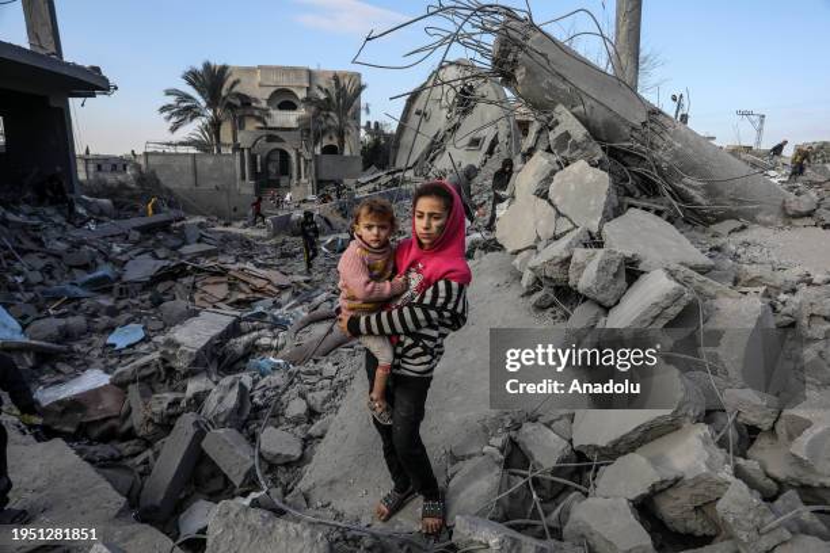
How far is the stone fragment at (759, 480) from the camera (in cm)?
207.2
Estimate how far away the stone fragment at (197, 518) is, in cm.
294.5
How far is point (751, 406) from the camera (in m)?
2.332
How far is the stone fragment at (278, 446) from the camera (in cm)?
323.8
